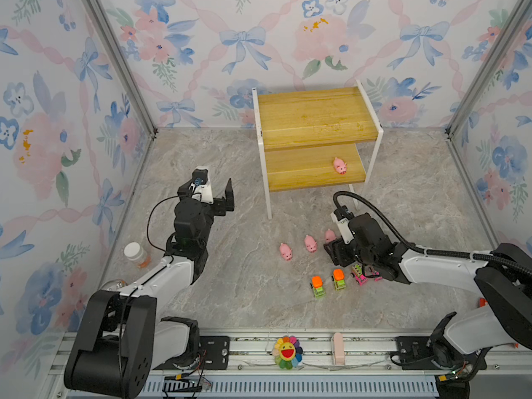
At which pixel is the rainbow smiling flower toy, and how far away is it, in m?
(287, 353), 0.751 m
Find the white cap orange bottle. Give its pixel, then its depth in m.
(134, 252), 0.835 m
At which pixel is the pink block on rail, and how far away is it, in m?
(339, 350), 0.738 m
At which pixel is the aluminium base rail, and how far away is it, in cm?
(264, 365), 74.4 cm
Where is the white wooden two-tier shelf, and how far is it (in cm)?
(318, 139), 74.9 cm
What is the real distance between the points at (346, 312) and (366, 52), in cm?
77.5
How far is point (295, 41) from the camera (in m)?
0.984
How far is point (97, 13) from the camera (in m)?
0.875
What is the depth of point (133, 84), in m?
1.080
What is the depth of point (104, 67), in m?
0.965
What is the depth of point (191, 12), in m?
0.911
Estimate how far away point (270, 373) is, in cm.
74.1
